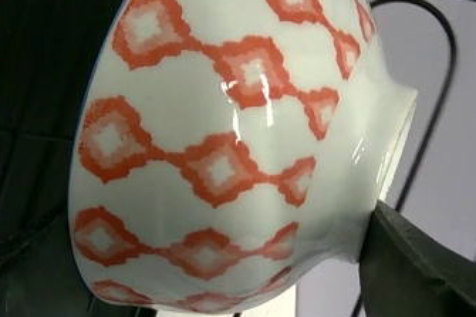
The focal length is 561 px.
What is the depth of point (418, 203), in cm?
37.3
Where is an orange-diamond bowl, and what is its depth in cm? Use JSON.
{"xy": [220, 98], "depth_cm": 10.6}
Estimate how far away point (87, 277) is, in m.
0.12
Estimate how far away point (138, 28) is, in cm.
10.8
